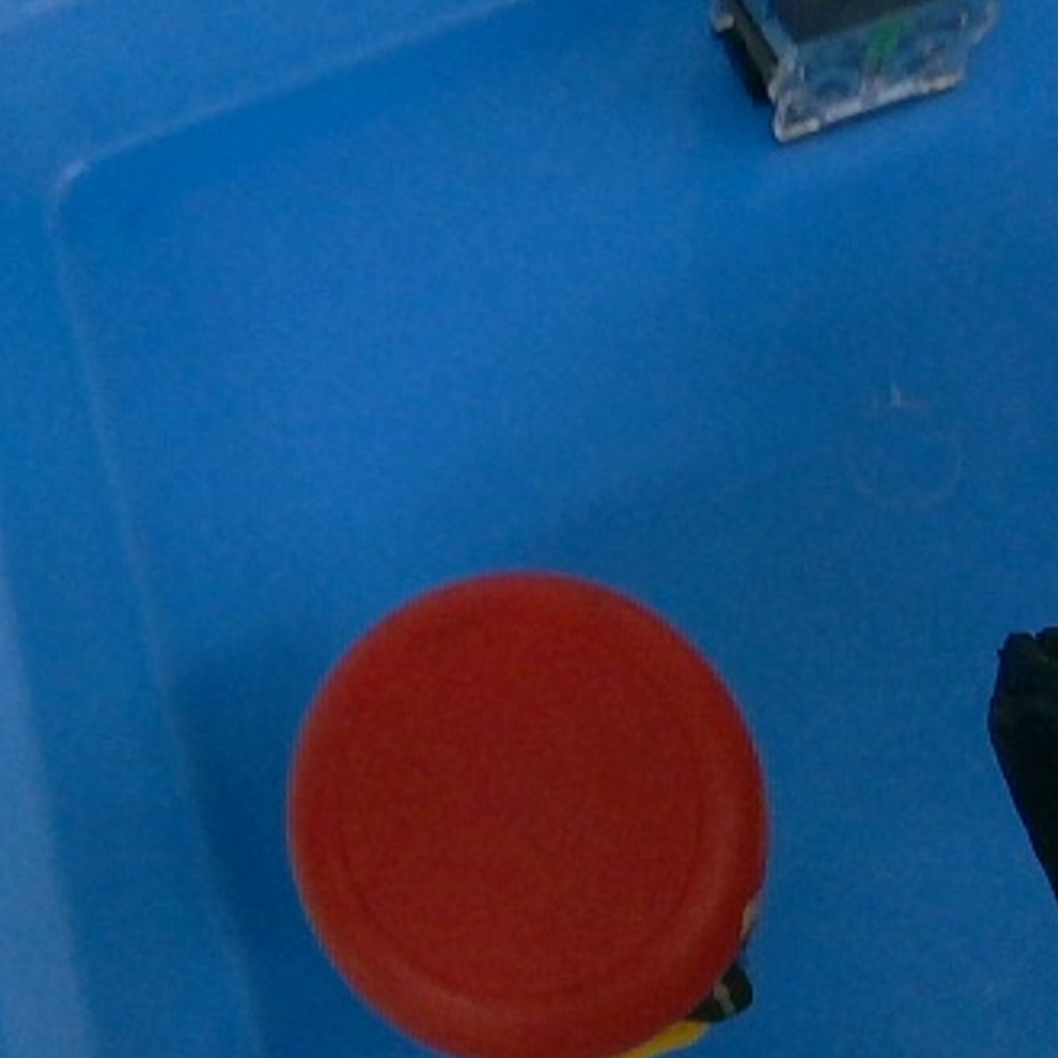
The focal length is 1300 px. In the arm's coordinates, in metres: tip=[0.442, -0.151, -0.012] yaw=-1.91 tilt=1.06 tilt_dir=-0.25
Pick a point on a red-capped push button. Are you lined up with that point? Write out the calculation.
Red-capped push button: at (529, 821)
Spot straight below the gripper: (463, 690)
Offset right in the picture: about 0.005 m
Offset up in the picture: about -0.011 m
Picture right, in the arm's axes = (cos(yaw), sin(yaw)) = (cos(-1.91), sin(-1.91)) = (-0.333, -0.943)
Picture up, in the arm's axes = (-sin(yaw), cos(yaw)) = (0.943, -0.333)
Move = offset right * picture right + offset up * picture up = 0.005 * (-0.333, -0.943) + (-0.011) * (0.943, -0.333) = (-0.012, -0.001) m
Goal = tip + move = (0.442, -0.151) + (-0.012, -0.001) = (0.430, -0.152) m
Length of the move = sqrt((-0.012)^2 + (-0.001)^2) = 0.012 m
Lined up (within 0.02 m)? 0.012 < 0.02, so yes
